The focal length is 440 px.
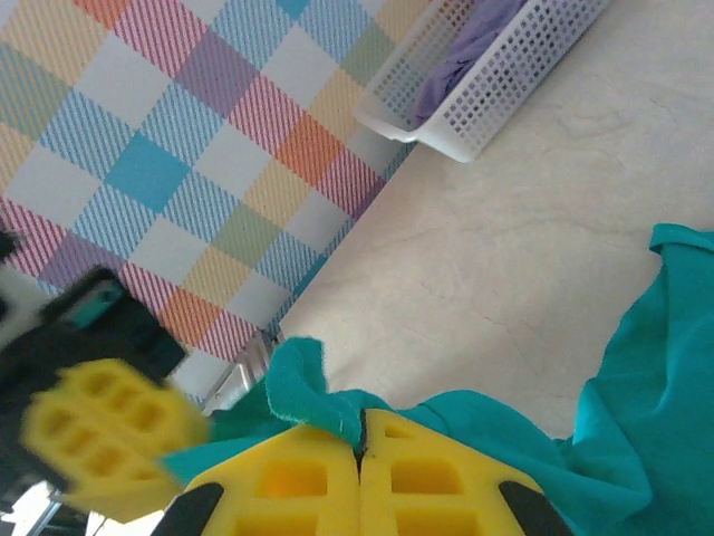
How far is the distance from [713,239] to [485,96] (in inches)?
11.65

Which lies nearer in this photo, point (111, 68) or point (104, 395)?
point (104, 395)

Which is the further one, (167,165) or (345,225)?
(345,225)

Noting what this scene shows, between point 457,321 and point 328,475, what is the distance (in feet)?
1.345

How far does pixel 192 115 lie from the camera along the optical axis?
0.626 meters

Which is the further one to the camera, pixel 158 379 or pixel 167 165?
pixel 167 165

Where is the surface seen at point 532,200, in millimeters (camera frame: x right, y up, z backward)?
(193, 74, -466)

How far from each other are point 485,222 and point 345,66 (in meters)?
0.356

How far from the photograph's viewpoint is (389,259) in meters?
0.602

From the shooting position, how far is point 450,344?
1.482 feet

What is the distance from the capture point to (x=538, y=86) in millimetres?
549

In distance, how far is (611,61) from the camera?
480 millimetres

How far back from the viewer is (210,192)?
0.675m

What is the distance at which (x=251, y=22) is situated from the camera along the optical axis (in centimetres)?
61.0

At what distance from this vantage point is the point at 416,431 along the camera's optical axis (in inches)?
3.09

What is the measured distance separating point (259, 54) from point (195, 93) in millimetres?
107

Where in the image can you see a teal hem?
[297,384]

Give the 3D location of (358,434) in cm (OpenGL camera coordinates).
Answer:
(0.1, -2.9, -7.6)

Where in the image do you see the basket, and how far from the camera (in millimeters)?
(501,84), 513 millimeters
